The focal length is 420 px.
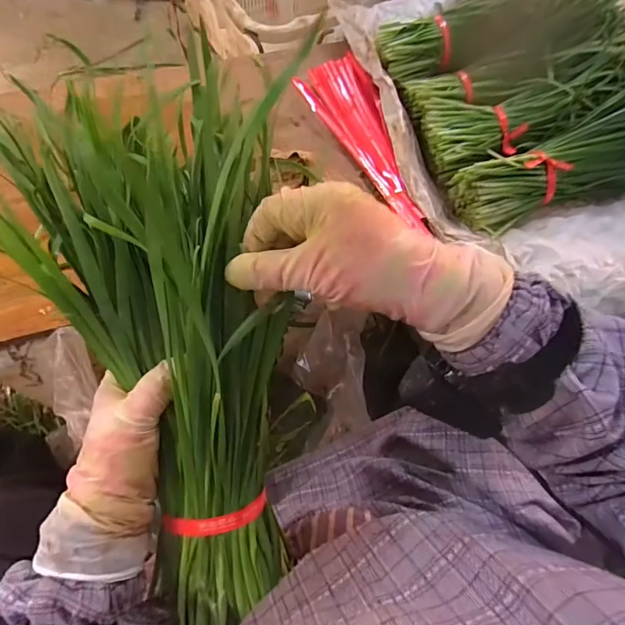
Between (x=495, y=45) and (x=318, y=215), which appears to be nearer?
(x=318, y=215)

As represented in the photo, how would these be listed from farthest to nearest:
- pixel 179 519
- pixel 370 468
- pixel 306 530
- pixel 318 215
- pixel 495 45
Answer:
pixel 495 45, pixel 370 468, pixel 306 530, pixel 179 519, pixel 318 215

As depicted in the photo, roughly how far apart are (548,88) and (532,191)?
180mm

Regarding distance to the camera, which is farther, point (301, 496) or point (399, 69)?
point (399, 69)

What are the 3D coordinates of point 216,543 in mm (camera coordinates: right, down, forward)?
(-64, 154, 281)

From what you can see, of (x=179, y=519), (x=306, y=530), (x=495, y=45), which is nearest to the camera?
(x=179, y=519)

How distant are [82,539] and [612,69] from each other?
850mm

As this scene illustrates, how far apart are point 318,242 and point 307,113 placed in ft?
1.663

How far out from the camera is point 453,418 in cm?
29.5

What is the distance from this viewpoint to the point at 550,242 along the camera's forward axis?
56.4 cm

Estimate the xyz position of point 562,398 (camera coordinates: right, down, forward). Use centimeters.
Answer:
(14.2, 4.9, 24.3)

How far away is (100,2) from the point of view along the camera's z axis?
122.2 centimetres

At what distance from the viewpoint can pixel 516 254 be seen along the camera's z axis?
559 mm

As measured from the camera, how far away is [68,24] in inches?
46.10

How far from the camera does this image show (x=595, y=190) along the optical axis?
23.37 inches

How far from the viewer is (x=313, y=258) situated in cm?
23.5

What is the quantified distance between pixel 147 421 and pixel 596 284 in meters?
0.534

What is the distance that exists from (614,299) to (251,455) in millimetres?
494

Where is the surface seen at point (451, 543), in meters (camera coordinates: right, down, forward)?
(0.077, 0.129, 0.238)

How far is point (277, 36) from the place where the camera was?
74.4 centimetres

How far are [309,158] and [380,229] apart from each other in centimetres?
39.5

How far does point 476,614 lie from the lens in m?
0.200

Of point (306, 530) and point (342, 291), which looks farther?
point (306, 530)
